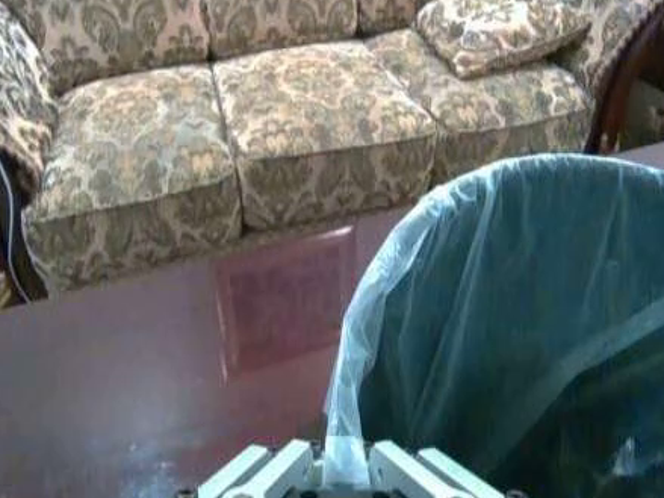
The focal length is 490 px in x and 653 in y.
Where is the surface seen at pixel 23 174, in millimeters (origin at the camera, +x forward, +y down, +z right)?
(1170, -137, -757)

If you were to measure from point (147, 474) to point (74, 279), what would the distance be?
0.763 metres

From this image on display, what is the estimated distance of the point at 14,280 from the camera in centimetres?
122.4

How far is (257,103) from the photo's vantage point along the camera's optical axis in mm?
1437

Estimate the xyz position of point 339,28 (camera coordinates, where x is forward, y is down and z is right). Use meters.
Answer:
(1.804, -0.599, 0.024)

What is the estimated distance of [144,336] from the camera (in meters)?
0.767

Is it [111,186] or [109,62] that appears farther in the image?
[109,62]

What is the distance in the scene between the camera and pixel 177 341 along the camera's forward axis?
0.760m

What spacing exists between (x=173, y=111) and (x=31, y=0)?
0.539 metres

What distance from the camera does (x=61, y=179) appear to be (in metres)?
1.203

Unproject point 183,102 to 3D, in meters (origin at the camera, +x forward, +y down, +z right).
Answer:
(1.468, -0.330, -0.447)

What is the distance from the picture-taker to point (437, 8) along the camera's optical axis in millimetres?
1739

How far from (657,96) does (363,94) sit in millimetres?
999

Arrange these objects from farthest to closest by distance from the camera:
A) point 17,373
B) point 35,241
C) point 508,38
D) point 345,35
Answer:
point 345,35 > point 508,38 > point 35,241 > point 17,373

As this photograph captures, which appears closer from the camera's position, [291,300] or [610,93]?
[291,300]

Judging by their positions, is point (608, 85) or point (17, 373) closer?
point (17, 373)

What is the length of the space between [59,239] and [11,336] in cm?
46.0

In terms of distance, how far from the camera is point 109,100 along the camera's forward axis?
1.482m

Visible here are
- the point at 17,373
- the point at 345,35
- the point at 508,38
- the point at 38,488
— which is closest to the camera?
the point at 38,488

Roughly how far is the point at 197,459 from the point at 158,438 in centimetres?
6.4

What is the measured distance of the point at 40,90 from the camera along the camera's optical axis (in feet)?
4.718

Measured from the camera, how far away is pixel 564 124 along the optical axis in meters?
1.514

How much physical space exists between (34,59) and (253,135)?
2.478ft
